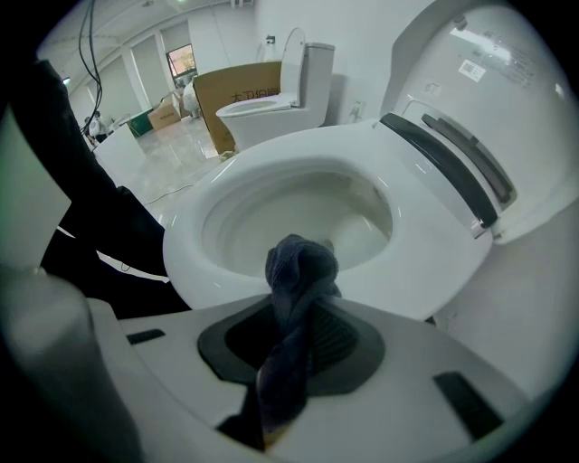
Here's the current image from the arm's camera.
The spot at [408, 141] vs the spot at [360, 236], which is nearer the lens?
The spot at [408, 141]

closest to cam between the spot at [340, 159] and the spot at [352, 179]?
The spot at [340, 159]

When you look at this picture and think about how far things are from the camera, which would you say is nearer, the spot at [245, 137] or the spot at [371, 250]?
The spot at [371, 250]

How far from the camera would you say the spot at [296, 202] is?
About 37.3 cm

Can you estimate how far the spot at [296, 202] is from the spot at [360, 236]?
About 20.5 cm

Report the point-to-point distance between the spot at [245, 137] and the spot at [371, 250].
About 76.9 cm

